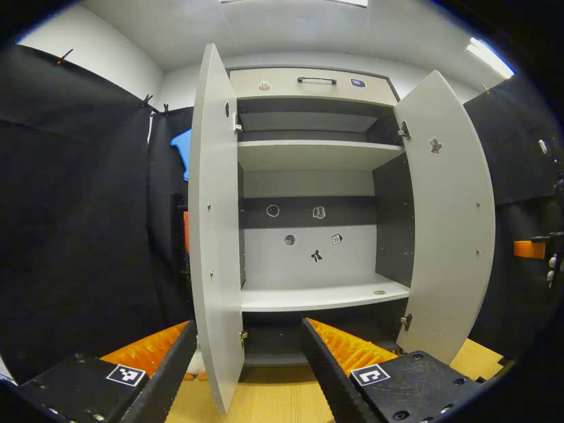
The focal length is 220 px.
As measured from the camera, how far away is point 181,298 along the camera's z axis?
3.077 ft

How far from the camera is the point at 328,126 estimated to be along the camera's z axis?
69.0cm

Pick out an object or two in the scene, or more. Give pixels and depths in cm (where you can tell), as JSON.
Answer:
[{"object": "pale wood-grain tabletop", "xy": [271, 415]}, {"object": "tall grey laminate cabinet", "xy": [311, 84], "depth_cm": 49.6}]

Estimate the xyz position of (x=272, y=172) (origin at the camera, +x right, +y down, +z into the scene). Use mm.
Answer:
(-31, -151, 735)

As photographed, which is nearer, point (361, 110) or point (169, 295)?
point (361, 110)

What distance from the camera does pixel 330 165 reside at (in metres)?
0.694

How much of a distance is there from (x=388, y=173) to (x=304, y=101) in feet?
1.176

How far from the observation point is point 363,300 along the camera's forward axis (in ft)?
1.542

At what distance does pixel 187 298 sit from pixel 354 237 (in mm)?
852

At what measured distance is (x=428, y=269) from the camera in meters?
0.418

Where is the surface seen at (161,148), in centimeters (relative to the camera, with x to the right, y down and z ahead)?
(-62.1, -39.7, 98.5)

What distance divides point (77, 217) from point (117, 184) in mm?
264

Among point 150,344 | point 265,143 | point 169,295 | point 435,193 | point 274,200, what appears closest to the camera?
point 150,344

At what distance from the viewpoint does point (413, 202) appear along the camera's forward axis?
1.646ft

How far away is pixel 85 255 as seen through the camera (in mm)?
541

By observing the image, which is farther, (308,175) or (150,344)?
(308,175)

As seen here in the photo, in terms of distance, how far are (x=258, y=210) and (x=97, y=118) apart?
0.820 m

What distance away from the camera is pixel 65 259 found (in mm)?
446
